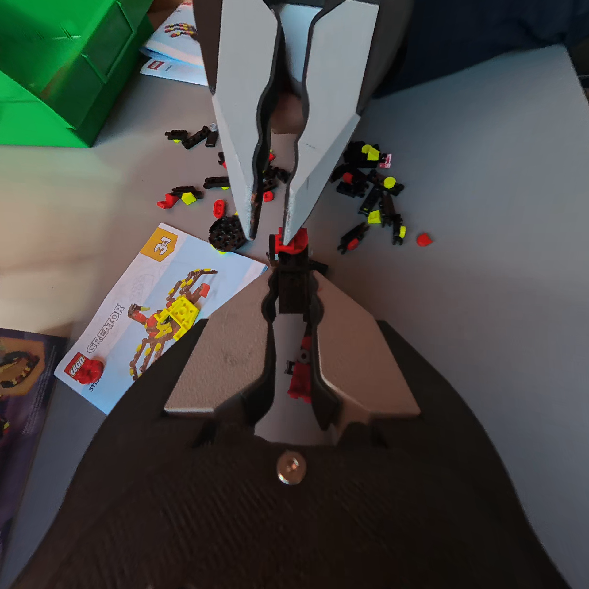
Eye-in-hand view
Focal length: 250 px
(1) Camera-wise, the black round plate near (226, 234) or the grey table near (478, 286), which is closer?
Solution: the grey table
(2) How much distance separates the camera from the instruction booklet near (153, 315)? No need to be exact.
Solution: 18 cm
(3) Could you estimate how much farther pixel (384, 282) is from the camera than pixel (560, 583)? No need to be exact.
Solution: 13 cm
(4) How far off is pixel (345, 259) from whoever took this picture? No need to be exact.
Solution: 17 cm
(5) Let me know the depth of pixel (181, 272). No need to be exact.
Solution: 19 cm
